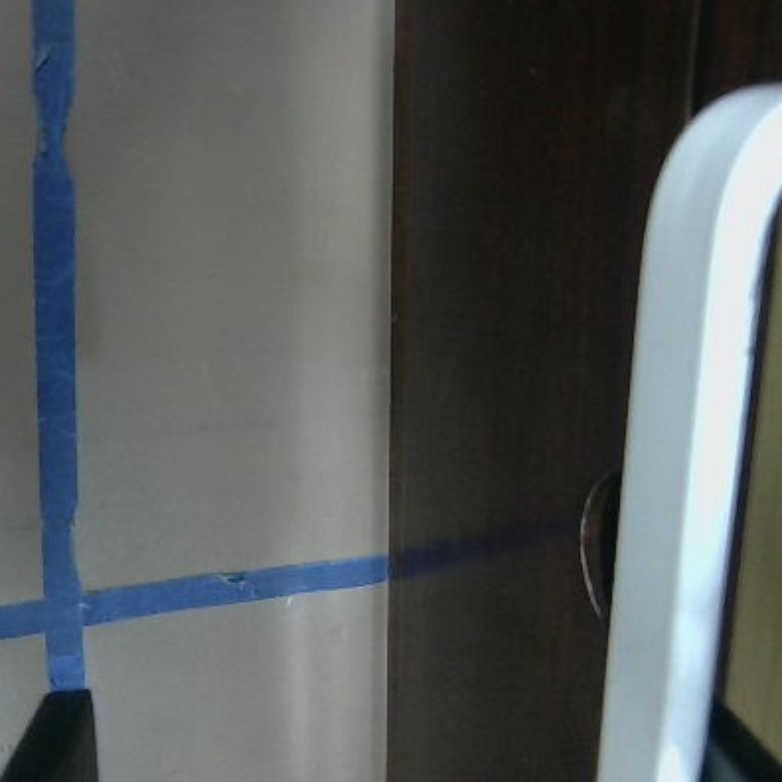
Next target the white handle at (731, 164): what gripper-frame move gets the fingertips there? Right: 5 cm; up: 9 cm; back: 3 cm
